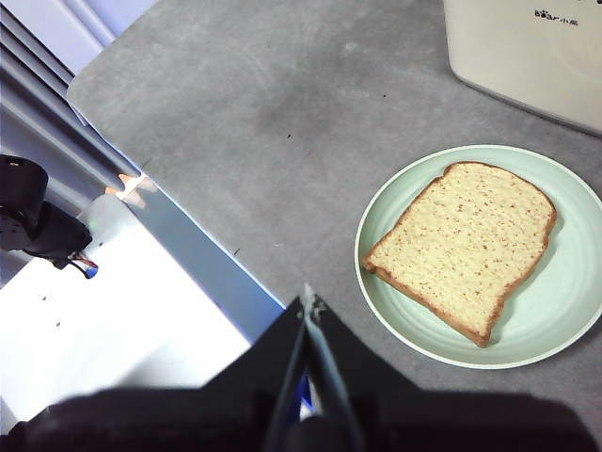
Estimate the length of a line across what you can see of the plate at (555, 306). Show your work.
True size ≈ 19.3 cm
Edges: (478, 145), (478, 367)
Apparent size = 367 - 145 = 222 px
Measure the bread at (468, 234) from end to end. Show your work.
True size ≈ 14.0 cm
Edges: (422, 304), (511, 173)
Apparent size = sqrt((511 - 422)^2 + (304 - 173)^2) = 158 px
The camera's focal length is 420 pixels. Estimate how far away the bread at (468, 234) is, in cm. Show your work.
Depth = focal length * true size / apparent size = 420 * 14.0 / 158 = 37.2 cm
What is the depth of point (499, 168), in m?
0.376
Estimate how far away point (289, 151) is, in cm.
49.9
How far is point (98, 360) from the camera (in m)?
0.449
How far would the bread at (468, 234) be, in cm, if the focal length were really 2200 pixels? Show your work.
Depth = focal length * true size / apparent size = 2200 * 14.0 / 158 = 194.9 cm
